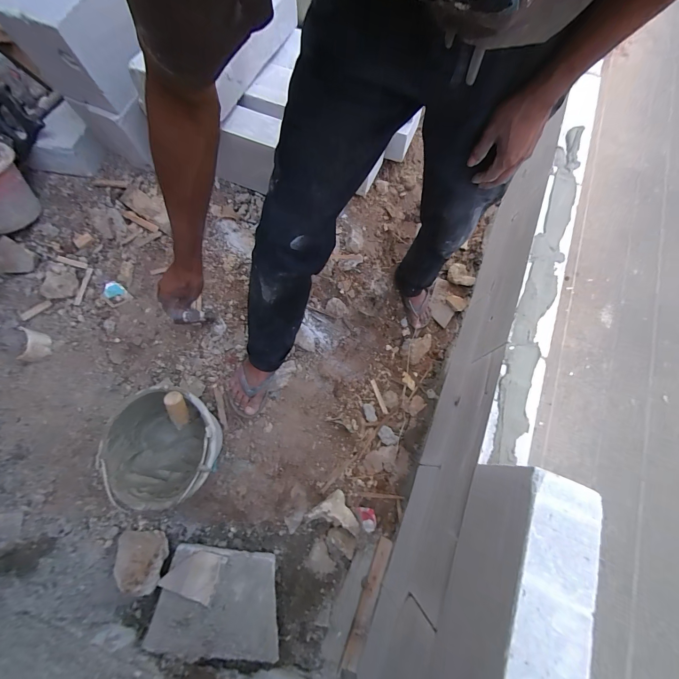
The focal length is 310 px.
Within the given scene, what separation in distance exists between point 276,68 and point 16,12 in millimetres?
562

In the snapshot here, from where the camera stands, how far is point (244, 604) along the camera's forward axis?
0.732 meters

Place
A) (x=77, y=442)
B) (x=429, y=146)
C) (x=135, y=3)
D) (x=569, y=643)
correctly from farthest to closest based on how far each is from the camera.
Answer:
(x=77, y=442), (x=429, y=146), (x=569, y=643), (x=135, y=3)

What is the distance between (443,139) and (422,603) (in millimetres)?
875

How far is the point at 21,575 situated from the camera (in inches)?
25.96

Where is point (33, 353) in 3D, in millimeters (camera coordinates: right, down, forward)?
(-788, 36, 790)

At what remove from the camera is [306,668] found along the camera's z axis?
80.9 centimetres

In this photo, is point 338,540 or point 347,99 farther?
point 338,540

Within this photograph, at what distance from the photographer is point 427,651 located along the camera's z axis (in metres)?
0.540

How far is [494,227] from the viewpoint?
1.217 meters

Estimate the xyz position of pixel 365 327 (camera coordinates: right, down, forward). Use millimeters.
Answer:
(93, -41, 1089)

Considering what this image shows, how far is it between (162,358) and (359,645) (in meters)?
0.923

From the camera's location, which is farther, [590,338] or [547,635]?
[590,338]

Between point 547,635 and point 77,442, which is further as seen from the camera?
point 77,442

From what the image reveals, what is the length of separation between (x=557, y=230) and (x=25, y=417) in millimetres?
1492

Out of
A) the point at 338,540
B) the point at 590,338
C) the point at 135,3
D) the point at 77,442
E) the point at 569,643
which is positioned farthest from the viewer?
the point at 590,338

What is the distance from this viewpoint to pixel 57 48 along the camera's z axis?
0.678m

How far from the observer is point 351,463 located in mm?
984

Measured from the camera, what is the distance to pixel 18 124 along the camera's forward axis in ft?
2.861

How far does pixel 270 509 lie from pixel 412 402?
56.4 cm

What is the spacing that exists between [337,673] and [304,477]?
0.482 m

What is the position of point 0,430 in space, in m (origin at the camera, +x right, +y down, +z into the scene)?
(-0.855, 0.230, 0.775)

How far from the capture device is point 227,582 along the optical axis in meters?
0.743
